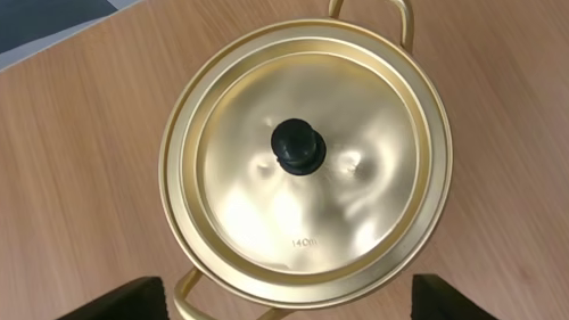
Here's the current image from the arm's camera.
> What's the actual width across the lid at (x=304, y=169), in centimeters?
17.0 centimeters or so.
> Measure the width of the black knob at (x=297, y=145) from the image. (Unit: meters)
My estimate is 0.032 meters.
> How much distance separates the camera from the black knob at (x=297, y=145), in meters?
Depth: 0.228 meters.
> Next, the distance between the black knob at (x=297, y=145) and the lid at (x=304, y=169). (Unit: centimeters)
~1.7 centimeters
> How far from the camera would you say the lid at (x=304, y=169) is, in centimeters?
Somewhere near 24.0 centimeters.
